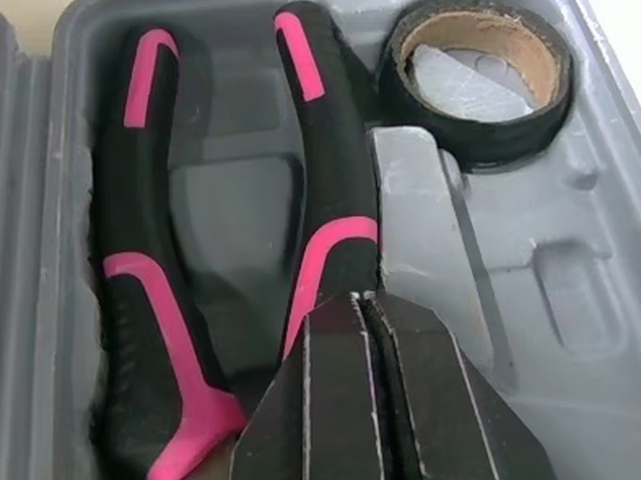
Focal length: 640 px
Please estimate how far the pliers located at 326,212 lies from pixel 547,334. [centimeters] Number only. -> 4.5
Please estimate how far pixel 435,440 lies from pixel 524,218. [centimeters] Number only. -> 7.3
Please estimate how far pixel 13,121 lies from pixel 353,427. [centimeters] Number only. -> 10.0
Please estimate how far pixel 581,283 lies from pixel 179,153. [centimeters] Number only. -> 8.3
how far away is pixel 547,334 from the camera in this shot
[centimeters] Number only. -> 11.4
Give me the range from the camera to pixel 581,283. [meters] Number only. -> 0.117
